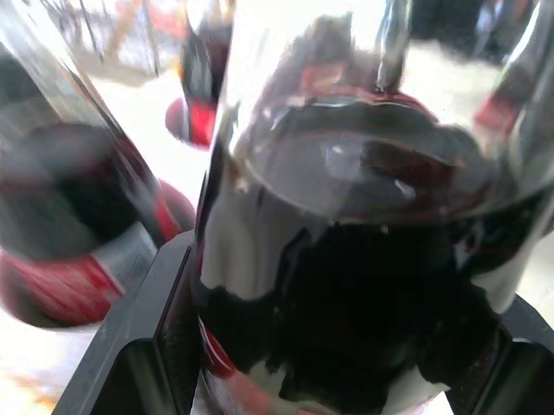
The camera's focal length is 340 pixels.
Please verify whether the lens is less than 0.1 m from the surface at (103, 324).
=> yep
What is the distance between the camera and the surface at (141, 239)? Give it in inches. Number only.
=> 4.0
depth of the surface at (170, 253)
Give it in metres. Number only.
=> 0.078
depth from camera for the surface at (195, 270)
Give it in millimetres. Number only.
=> 70
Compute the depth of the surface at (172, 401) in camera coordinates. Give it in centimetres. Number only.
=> 6.5
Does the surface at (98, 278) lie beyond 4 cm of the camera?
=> yep
